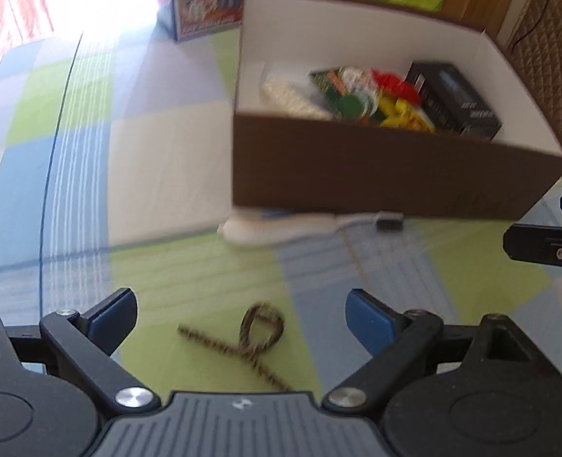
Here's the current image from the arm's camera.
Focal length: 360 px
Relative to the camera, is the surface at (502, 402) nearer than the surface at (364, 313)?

Yes.

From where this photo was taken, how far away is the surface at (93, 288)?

Around 29cm.

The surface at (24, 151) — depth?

Around 35cm.

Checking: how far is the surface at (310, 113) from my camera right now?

Around 36cm.

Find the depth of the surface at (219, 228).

Around 33cm.

